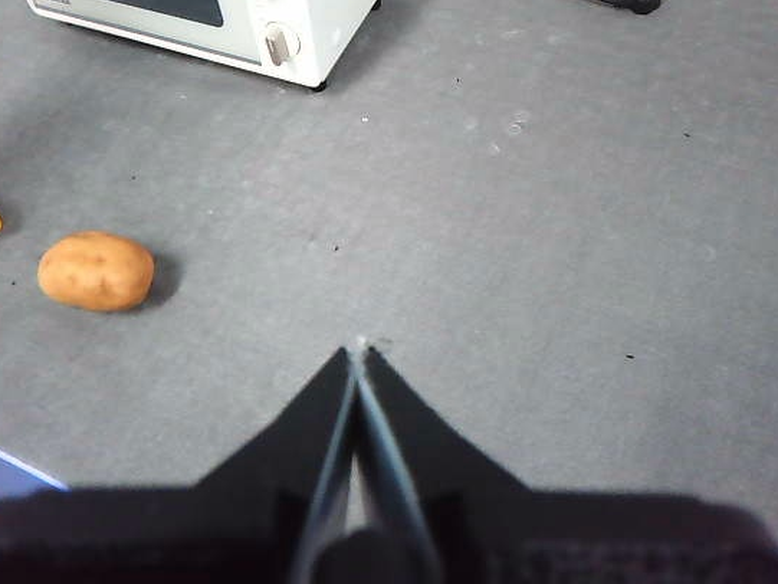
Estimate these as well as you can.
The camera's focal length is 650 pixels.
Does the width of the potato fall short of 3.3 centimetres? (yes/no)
no
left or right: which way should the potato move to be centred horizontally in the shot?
right
